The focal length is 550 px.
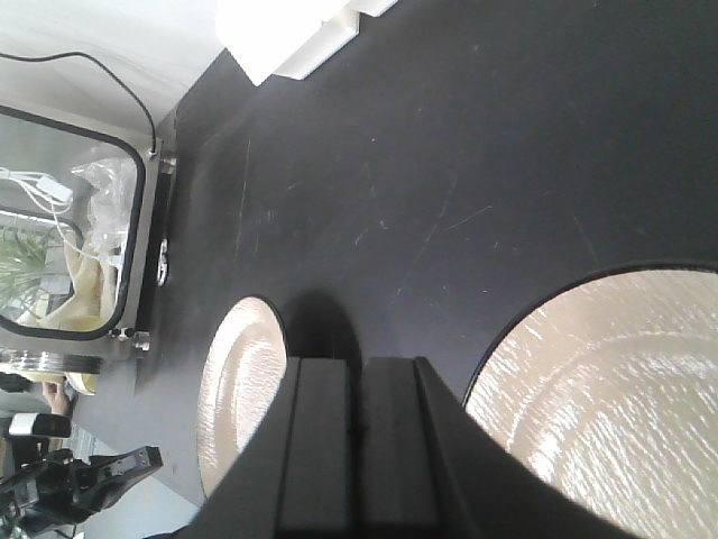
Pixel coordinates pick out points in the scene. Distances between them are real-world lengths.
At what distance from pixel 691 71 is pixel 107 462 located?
59.6cm

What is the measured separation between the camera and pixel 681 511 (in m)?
0.230

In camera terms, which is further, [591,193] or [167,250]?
[167,250]

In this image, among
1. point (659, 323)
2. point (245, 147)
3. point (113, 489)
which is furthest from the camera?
point (245, 147)

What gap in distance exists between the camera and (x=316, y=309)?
559 millimetres

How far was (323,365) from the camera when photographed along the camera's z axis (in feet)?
0.353

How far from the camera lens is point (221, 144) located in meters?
0.920

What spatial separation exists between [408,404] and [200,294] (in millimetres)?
809

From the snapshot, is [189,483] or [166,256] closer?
[189,483]

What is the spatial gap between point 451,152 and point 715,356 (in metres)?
0.256

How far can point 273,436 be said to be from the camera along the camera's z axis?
0.285 feet

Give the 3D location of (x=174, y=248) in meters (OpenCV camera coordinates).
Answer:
(-0.339, -0.004, 1.027)

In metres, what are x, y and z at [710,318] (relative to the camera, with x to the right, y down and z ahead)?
(0.138, 0.026, 0.219)

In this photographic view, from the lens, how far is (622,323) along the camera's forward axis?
0.249 metres

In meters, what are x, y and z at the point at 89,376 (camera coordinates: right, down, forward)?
(-0.508, 0.237, 1.056)

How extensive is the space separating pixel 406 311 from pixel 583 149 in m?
0.181

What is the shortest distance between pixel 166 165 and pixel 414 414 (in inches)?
43.85

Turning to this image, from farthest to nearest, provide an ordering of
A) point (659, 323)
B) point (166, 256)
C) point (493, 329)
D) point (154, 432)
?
1. point (166, 256)
2. point (154, 432)
3. point (493, 329)
4. point (659, 323)

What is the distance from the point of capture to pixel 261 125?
0.786 meters

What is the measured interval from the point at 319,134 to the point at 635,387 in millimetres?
461

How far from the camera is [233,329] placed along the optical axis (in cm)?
61.9

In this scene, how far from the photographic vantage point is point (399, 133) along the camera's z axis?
501 mm
